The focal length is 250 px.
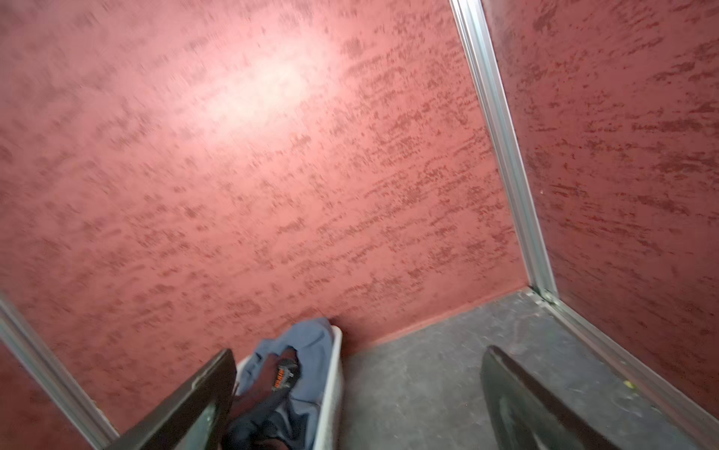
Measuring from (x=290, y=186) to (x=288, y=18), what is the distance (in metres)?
0.28

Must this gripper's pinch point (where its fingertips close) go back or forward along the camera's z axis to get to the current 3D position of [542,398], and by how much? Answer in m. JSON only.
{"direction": "back", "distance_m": 0.026}

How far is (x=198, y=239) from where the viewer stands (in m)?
0.57

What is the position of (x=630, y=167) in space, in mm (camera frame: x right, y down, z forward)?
(319, -58, 290)

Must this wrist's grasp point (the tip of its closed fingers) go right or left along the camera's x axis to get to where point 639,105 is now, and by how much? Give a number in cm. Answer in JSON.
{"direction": "right", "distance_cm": 29.1}

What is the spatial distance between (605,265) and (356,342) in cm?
49.9

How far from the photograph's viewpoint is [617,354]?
1.321 ft

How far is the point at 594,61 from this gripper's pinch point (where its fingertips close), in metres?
0.40

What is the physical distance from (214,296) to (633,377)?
0.77 m

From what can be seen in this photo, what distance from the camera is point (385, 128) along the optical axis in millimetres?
496

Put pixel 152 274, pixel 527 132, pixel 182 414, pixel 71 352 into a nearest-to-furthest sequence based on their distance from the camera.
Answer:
pixel 182 414
pixel 527 132
pixel 152 274
pixel 71 352

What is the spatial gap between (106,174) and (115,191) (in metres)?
0.04

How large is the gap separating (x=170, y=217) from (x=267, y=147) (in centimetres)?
26.7

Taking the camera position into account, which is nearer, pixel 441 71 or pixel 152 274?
pixel 441 71

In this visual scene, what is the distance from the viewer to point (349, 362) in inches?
23.10

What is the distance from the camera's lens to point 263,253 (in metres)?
0.57

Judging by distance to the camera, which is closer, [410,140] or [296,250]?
[410,140]

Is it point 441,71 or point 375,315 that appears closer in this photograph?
point 441,71

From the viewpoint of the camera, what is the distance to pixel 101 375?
0.67m

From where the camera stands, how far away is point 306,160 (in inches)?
20.29

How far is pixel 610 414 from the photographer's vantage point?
1.027ft

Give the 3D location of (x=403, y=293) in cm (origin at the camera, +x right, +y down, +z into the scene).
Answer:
(11.3, 15.7, 58.8)

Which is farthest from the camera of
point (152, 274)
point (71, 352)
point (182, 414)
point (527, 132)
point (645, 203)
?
point (71, 352)

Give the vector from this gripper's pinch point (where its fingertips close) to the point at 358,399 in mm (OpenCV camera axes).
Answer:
(6, 274, 396)

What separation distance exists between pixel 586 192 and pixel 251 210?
58.9 centimetres

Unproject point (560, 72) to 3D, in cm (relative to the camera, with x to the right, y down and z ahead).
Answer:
(27.1, -18.1, 33.0)

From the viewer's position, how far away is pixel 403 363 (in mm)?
517
